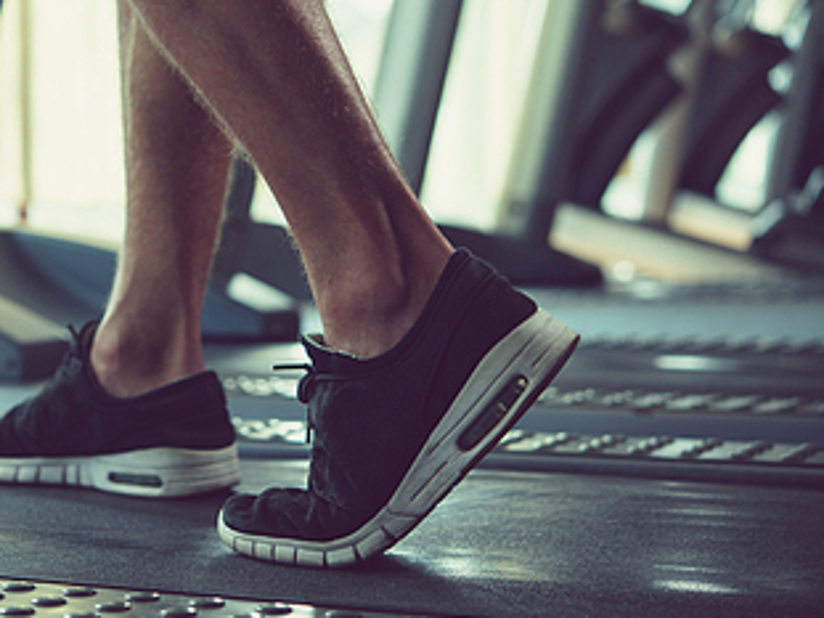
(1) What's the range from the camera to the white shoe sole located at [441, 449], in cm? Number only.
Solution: 135
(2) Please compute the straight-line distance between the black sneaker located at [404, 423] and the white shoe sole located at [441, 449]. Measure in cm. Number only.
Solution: 3
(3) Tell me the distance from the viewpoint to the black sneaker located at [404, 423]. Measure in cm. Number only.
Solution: 134
